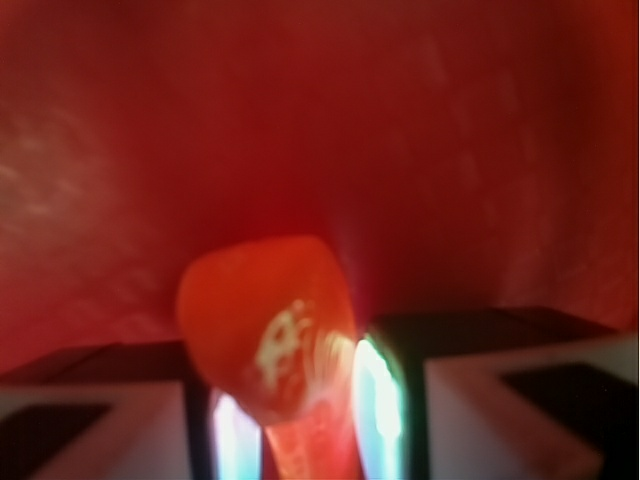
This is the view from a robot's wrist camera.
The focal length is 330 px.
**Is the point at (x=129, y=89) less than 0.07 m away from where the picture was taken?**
yep

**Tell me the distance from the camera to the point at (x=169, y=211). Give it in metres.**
0.065 m

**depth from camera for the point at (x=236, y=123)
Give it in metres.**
0.058 m

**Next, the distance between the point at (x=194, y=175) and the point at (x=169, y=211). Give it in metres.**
0.009 m

